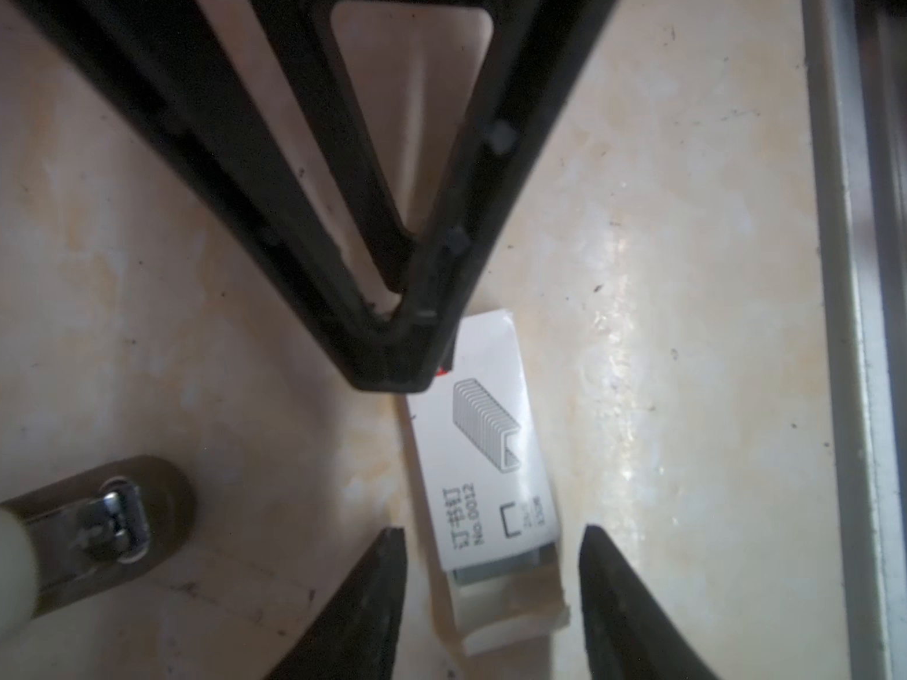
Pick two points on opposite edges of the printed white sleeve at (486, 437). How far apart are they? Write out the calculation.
Actual size: about 2.9 cm
Endpoints: (417, 453), (533, 427)
Apparent size = sqrt((533 - 417)^2 + (453 - 427)^2) = 119 px
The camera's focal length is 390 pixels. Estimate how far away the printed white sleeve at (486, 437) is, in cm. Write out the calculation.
Depth = focal length * actual size / apparent size = 390 * 2.9 / 119 = 9.5 cm
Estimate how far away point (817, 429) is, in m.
0.117
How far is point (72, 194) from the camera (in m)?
0.110
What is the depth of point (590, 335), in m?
0.115
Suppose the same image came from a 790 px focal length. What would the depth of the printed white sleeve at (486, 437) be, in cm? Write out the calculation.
Depth = focal length * actual size / apparent size = 790 * 2.9 / 119 = 19.3 cm
